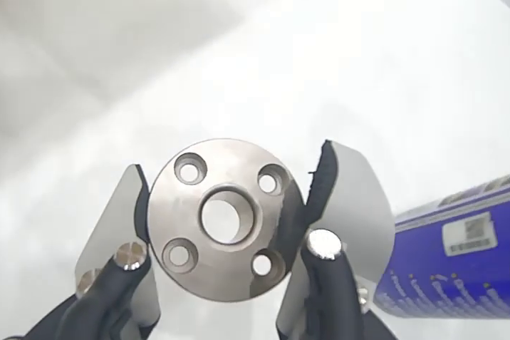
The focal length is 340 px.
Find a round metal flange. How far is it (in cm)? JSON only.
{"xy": [238, 261], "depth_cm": 11.1}
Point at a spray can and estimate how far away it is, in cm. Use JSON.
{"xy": [501, 244], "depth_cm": 13.0}
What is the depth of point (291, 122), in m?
0.249
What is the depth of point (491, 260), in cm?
13.4
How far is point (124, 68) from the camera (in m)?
0.237
